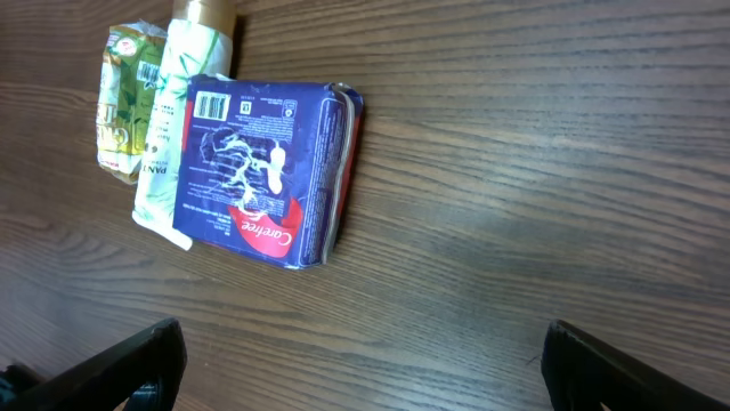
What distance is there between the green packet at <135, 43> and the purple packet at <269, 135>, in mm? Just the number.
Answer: 168
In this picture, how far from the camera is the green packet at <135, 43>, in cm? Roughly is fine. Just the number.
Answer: 30
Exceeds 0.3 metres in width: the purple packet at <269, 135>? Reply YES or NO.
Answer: NO
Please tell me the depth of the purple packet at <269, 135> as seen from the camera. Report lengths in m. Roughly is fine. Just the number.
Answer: 0.24
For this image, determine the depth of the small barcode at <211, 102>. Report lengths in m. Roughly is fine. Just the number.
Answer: 0.26
